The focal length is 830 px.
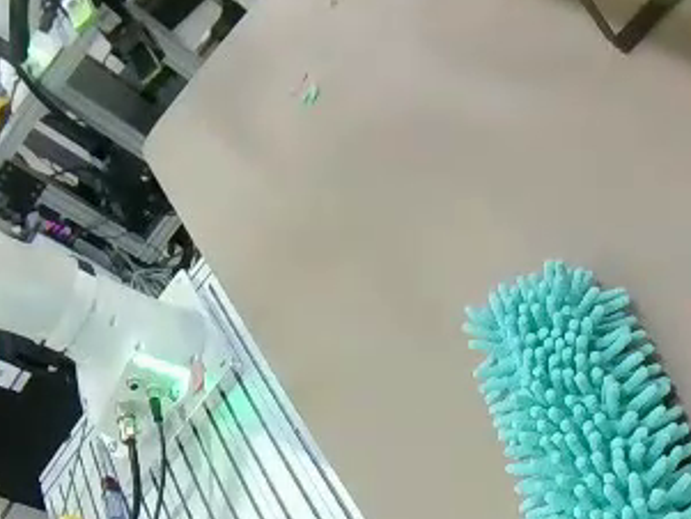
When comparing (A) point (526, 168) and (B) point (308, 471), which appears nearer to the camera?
(A) point (526, 168)

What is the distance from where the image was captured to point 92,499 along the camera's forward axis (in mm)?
1086

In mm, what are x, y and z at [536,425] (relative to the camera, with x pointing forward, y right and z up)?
(481, 114, -99)

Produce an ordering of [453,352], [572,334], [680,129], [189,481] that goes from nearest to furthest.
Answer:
1. [572,334]
2. [680,129]
3. [453,352]
4. [189,481]

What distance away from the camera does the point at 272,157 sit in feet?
2.915

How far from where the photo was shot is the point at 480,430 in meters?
0.546

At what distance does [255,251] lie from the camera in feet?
2.708

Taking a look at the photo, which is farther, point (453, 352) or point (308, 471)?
point (308, 471)

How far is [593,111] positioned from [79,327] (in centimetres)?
63.9

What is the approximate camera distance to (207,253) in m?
0.888

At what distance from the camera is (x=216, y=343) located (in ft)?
3.448

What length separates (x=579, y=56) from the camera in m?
0.649

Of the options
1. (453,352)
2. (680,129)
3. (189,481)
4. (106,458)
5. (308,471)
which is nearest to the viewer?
(680,129)

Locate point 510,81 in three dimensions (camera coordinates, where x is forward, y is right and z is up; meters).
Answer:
(0.690, 0.137, 0.154)

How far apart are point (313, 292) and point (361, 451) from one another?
0.569 feet

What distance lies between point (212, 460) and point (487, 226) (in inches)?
19.54

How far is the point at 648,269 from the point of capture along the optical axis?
51.4 centimetres

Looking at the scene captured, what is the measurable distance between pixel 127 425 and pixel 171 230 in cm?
167.4

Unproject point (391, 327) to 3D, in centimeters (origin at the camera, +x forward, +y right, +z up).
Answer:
(64.9, 3.6, -5.3)

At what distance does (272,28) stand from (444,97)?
38.3cm

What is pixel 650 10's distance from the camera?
0.616m

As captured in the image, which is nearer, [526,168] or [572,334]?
[572,334]

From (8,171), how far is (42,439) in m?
0.802
